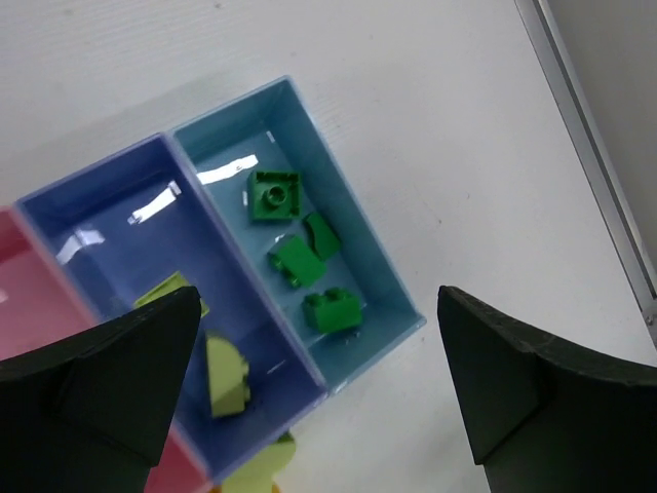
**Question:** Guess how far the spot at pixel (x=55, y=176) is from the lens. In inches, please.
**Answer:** The depth is 10in.

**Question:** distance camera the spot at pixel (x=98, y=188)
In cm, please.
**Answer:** It's roughly 22cm from the lens.

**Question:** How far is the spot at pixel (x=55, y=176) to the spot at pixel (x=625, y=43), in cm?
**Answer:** roughly 50cm

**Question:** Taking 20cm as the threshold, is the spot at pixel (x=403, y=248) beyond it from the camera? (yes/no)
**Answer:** yes

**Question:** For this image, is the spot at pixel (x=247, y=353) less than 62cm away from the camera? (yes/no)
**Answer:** yes

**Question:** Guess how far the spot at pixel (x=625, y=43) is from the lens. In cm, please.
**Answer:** Maybe 38cm.

